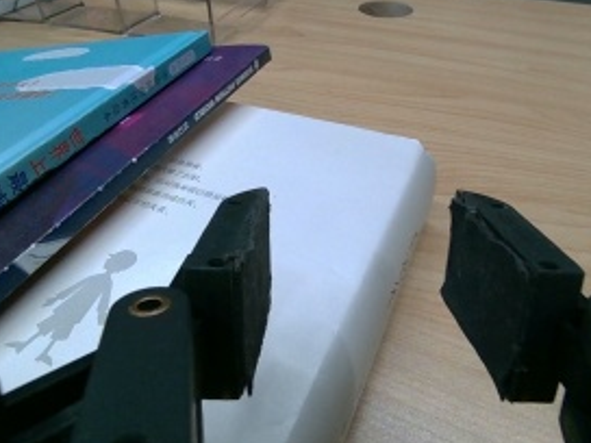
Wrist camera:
Tell which is farther away: the white book at (318,190) or the surface at (466,42).
A: the white book at (318,190)
B: the surface at (466,42)
B
how far away is the surface at (220,378) from the camera in this shot
A: 5.1 cm
B: 7.6 cm
B
camera to the surface at (342,224) distance pls
A: 27.1 cm
B: 15.2 cm
B
How far back from the lens is the surface at (472,391)?
A: 14.8 cm
B: 7.4 cm
A
Guess how far the surface at (105,246) is from the lens.
A: 14.6 cm
B: 6.7 cm
C: 32.0 cm
D: 70.2 cm
A
Measure the surface at (363,161) to the white book at (318,190), straight line.
A: 1.4 cm
B: 2.4 cm
B
Can you tell how far the surface at (363,161) is from the camera?
A: 17.7 cm
B: 10.9 cm
C: 28.7 cm
A
Let me know whether the surface at (320,68) is farther from the camera than 20 cm.
A: Yes
B: No
A
